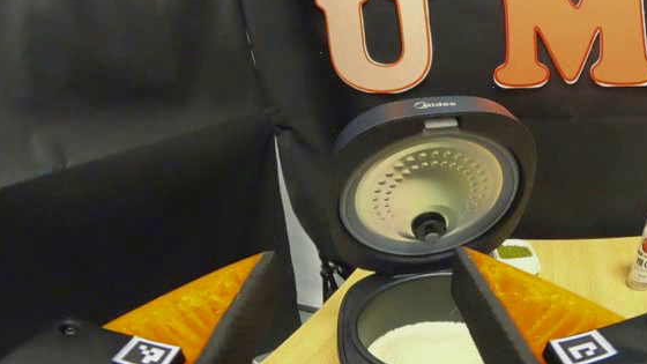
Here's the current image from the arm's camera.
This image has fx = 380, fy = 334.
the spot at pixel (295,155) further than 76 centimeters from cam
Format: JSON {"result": true}
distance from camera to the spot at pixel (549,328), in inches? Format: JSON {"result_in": 3}
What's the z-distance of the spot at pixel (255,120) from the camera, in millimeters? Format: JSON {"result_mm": 1062}
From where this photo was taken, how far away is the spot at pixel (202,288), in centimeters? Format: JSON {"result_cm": 13}
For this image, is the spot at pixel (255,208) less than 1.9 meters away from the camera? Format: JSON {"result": true}
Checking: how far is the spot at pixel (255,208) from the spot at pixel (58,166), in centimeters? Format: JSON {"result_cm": 62}
